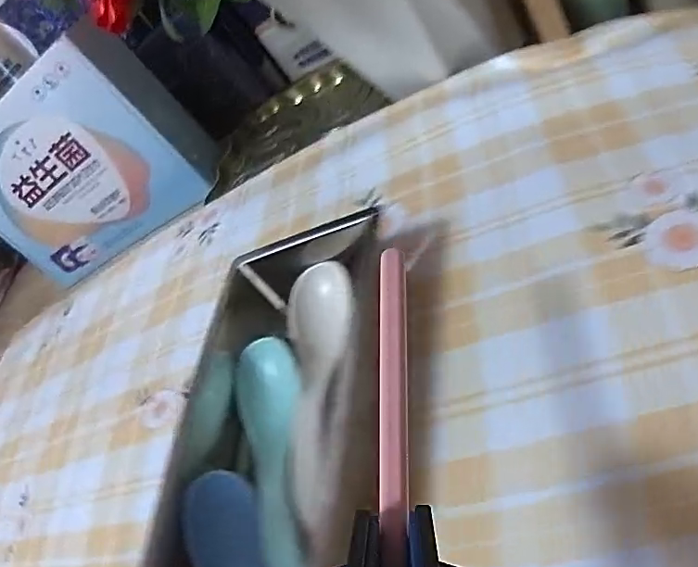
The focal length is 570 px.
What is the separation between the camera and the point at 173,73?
1.991ft

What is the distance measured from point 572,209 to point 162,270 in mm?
337

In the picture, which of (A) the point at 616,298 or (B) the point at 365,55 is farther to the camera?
(B) the point at 365,55

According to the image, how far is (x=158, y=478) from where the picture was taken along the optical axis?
0.997 ft

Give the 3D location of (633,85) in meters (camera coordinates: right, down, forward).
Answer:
(0.168, -0.129, 0.307)

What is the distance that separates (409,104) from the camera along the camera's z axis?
16.18 inches

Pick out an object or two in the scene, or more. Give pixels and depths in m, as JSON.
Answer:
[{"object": "tray", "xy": [253, 268], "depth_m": 0.320}, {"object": "pink chopstick", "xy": [392, 382], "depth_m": 0.149}]

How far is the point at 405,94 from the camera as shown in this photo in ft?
1.429

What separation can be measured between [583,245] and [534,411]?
0.088 meters

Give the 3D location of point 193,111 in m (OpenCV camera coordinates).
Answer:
(-0.182, -0.207, 0.641)

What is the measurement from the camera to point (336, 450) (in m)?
0.199

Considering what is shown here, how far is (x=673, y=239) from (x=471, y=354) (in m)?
0.106

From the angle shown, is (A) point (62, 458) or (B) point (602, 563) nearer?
(B) point (602, 563)

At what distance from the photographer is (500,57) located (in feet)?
1.247

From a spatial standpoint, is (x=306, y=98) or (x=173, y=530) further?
(x=306, y=98)

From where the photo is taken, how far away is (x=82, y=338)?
48.5cm

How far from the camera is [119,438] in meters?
0.351

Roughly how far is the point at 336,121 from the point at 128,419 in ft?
1.087
